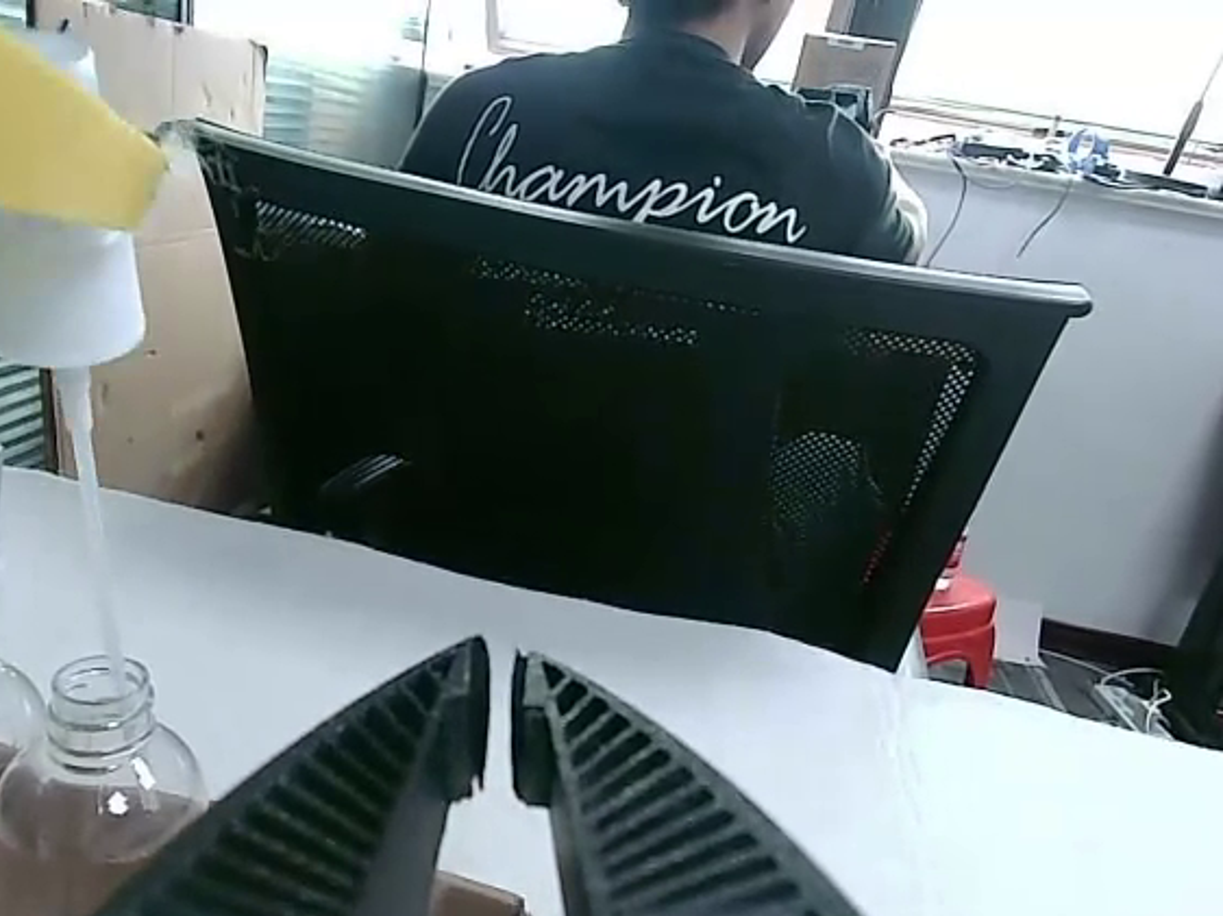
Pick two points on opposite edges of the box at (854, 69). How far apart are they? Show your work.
True span: about 17.2 cm
Endpoints: (802, 57), (891, 78)
Apparent span = sqrt((891 - 802)^2 + (78 - 57)^2) = 91 px
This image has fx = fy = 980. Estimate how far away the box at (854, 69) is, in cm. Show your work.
Depth = focal length * true span / apparent span = 980 * 17.2 / 91 = 185.2 cm
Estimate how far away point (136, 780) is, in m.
0.191
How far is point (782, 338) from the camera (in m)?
0.471
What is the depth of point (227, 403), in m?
1.441
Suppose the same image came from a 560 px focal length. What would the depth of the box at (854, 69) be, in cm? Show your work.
Depth = focal length * true span / apparent span = 560 * 17.2 / 91 = 105.8 cm
